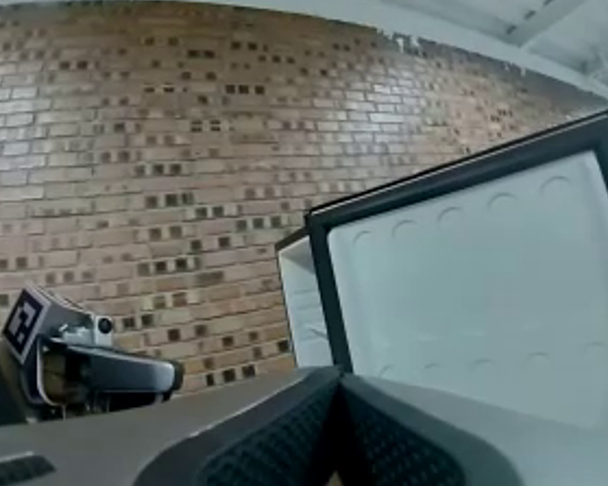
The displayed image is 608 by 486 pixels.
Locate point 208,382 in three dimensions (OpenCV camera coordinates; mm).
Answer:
(-362, 525, 1199)

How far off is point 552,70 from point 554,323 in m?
3.60

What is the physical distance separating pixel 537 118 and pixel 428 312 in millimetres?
2755

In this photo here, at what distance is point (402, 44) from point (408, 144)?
721 mm

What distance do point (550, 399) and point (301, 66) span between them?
163.2 centimetres

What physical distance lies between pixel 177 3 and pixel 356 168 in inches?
47.53

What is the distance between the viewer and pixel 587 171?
0.26m

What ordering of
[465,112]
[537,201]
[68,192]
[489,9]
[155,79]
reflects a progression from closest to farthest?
1. [537,201]
2. [68,192]
3. [155,79]
4. [465,112]
5. [489,9]

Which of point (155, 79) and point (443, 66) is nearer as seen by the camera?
point (155, 79)

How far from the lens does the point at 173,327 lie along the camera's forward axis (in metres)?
1.19

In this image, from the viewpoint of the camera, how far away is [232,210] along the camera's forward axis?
131.3cm

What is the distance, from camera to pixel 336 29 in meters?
1.61

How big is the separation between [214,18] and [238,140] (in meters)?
0.67

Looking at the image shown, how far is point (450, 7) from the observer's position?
81.16 inches

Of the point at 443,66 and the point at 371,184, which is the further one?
the point at 443,66

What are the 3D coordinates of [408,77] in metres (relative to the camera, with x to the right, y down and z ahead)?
(0.613, -0.982, 1.734)

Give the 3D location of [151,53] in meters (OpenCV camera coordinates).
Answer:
(-0.692, -0.812, 1.254)

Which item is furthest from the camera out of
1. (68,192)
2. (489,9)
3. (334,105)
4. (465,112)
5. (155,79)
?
(489,9)

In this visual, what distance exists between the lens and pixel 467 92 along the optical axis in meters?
1.91

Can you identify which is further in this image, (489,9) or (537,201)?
(489,9)

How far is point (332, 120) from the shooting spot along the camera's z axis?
4.973ft

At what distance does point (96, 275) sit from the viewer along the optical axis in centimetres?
111.6

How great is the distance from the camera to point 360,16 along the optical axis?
1.69 meters
